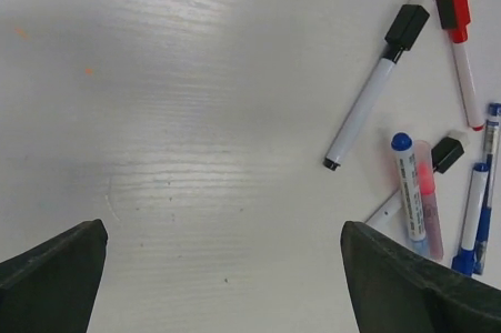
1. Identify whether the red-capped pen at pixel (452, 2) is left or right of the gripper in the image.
right
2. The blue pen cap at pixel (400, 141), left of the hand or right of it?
right
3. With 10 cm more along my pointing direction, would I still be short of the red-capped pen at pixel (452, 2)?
yes
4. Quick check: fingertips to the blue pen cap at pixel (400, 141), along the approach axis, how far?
9.3 cm
